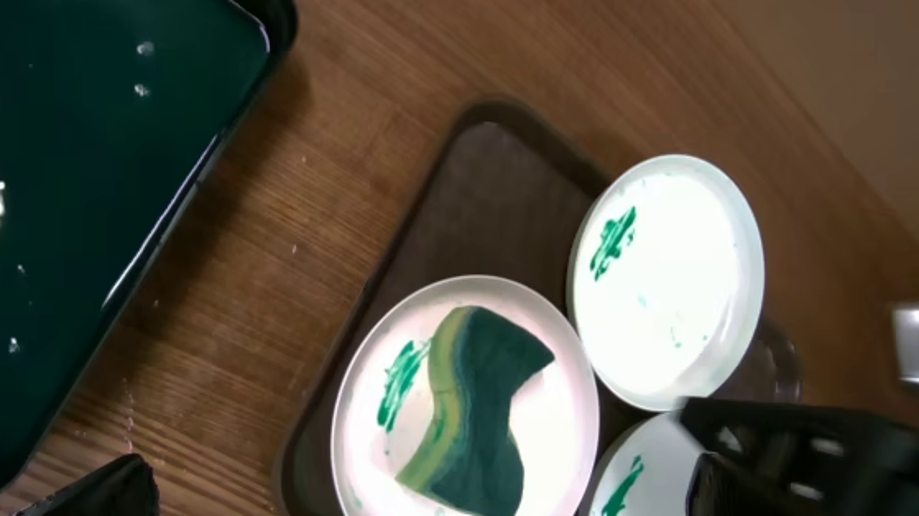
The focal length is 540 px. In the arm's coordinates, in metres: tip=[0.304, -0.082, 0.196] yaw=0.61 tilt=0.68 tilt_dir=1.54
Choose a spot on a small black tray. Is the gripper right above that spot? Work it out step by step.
Small black tray: pixel (512, 188)
Going straight down, the gripper lands at: (247, 384)
Error right in the picture ≈ 0.166 m
Error up in the picture ≈ 0.126 m
Picture right, in the arm's axes = (cos(yaw), sin(yaw)) = (cos(0.61), sin(0.61)) = (0.820, 0.573)
Picture up, in the arm's axes = (-sin(yaw), cos(yaw)) = (-0.573, 0.820)
Move = error right × picture right + error up × picture up = 0.166 × (0.820, 0.573) + 0.126 × (-0.573, 0.820) = (0.064, 0.198) m
Target = tip + move = (0.304, -0.082) + (0.064, 0.198) = (0.368, 0.116) m
Distance to move = √(0.064² + 0.198²) = 0.208 m
Lined up (within 0.02 m)? 0.208 ≥ 0.02, so no
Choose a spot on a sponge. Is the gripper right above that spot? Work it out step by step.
Sponge: pixel (464, 469)
Going straight down, the gripper lands at: (247, 384)
Error right in the picture ≈ 0.109 m
Error up in the picture ≈ -0.046 m
Picture right, in the arm's axes = (cos(yaw), sin(yaw)) = (cos(0.61), sin(0.61)) = (0.820, 0.573)
Picture up, in the arm's axes = (-sin(yaw), cos(yaw)) = (-0.573, 0.820)
Move = error right × picture right + error up × picture up = 0.109 × (0.820, 0.573) + (-0.046) × (-0.573, 0.820) = (0.116, 0.025) m
Target = tip + move = (0.304, -0.082) + (0.116, 0.025) = (0.420, -0.057) m
Distance to move = √(0.116² + 0.025²) = 0.119 m
Lined up (within 0.02 m)? 0.119 ≥ 0.02, so no
